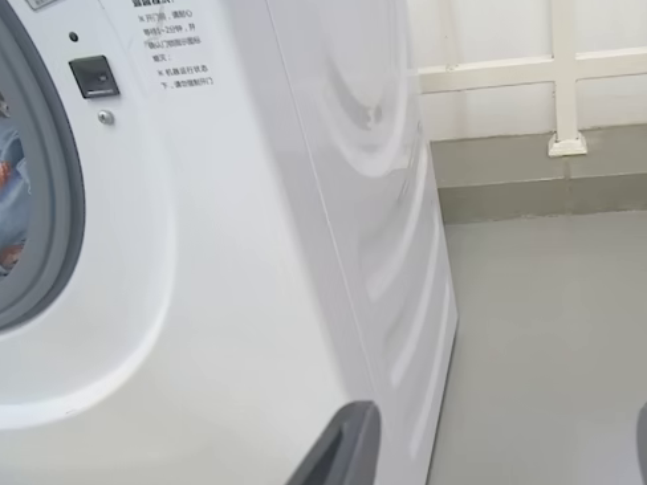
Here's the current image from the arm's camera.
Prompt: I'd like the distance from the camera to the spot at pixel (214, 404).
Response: 19.2 inches

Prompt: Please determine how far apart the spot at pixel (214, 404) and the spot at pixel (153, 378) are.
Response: 1.8 inches

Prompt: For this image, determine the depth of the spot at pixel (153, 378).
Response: 19.2 inches

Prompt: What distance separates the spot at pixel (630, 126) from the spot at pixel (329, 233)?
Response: 36.6 inches

